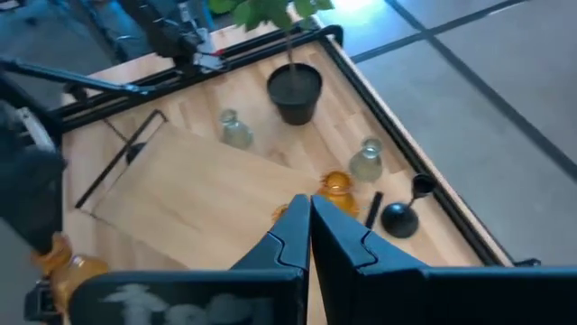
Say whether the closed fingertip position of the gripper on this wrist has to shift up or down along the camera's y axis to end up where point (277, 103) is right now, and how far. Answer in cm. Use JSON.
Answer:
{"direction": "up", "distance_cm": 13.9}

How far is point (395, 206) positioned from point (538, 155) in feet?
4.944

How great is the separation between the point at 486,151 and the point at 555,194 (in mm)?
361

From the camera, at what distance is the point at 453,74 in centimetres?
189.5

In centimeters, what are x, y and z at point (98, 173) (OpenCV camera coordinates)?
(-43.9, 2.9, 68.0)

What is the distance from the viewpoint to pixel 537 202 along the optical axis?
56.44 inches

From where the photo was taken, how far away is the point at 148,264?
0.565 meters

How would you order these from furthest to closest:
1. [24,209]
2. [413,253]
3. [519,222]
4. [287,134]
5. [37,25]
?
[37,25] → [519,222] → [287,134] → [413,253] → [24,209]

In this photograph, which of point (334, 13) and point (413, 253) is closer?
point (413, 253)

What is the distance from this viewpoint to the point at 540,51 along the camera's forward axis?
6.295 ft

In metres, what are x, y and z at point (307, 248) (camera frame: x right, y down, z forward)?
(0.005, 0.020, 0.069)

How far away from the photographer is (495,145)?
160.7 centimetres

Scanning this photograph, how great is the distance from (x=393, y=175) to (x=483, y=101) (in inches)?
61.10

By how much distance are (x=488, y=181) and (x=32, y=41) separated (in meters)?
3.227

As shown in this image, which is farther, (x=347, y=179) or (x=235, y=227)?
(x=235, y=227)

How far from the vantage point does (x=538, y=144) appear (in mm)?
1585

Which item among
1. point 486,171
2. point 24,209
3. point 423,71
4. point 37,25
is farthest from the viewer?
point 37,25

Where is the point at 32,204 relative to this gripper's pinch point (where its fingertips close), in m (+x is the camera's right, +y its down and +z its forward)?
(-0.281, 0.027, 0.199)

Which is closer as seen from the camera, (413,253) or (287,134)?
(413,253)

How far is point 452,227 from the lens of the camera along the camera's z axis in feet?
1.804

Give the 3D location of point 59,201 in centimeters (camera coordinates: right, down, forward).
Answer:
(-50.8, 9.0, 65.1)

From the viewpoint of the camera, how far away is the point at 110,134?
736mm

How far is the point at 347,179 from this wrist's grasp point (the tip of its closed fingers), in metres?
0.260

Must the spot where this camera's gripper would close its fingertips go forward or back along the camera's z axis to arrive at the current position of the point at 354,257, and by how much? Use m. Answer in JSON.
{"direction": "back", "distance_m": 0.044}

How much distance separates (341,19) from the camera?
2.301m

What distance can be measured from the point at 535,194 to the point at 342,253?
1.850 meters

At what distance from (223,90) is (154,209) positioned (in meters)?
0.413
